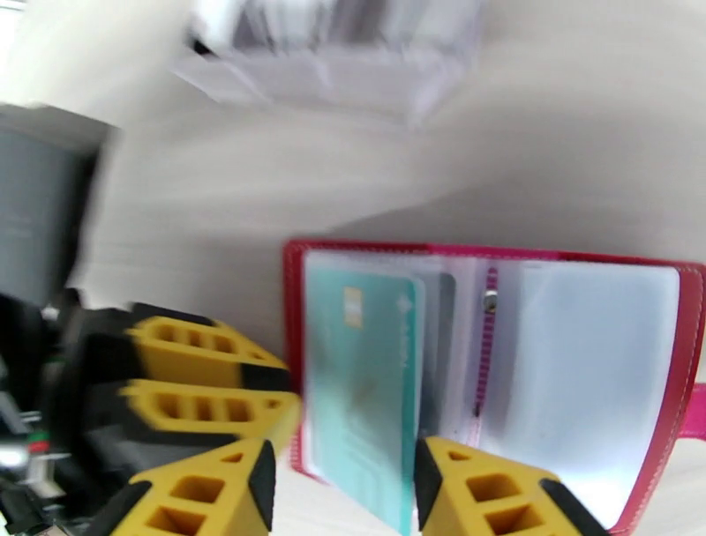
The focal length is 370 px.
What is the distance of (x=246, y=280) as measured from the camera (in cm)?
15.3

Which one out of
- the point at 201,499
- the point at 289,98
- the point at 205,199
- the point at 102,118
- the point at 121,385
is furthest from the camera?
the point at 102,118

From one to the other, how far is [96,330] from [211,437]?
0.191 ft

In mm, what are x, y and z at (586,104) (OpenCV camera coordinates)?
(83, -59, 98)

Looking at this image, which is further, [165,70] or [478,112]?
[165,70]

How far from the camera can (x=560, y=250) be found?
0.362 feet

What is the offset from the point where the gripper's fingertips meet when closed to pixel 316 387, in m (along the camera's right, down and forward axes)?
(-0.015, -0.007, 0.043)

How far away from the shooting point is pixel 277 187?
0.143m

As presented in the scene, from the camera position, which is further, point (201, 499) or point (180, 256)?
point (180, 256)

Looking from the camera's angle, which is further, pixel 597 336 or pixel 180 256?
pixel 180 256

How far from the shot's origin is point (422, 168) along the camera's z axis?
0.123 meters

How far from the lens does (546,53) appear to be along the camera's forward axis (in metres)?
0.100

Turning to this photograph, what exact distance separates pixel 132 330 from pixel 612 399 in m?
0.182

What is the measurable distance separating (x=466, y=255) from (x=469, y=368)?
0.038 metres

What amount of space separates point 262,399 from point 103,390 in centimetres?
5.5

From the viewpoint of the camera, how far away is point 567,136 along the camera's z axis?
0.339 ft

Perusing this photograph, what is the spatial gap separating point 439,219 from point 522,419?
0.080 m

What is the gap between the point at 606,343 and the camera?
0.350ft

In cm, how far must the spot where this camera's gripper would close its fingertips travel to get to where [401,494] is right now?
2.3

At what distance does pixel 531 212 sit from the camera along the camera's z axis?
112mm

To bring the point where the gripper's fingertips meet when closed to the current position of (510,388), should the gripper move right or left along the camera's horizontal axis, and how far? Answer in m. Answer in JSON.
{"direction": "right", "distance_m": 0.054}

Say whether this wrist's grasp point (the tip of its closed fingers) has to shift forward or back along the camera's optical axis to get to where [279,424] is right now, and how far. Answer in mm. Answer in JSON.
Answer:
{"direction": "forward", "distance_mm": 22}

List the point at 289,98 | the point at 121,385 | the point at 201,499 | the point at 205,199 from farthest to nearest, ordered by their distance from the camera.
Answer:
the point at 205,199, the point at 289,98, the point at 121,385, the point at 201,499

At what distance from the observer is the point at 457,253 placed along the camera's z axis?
0.401 ft

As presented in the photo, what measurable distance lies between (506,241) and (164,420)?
0.122 metres

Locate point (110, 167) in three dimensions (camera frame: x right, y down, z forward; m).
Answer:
(-0.143, -0.064, 0.179)

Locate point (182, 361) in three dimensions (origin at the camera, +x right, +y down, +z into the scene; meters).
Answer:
(-0.060, 0.031, 0.120)
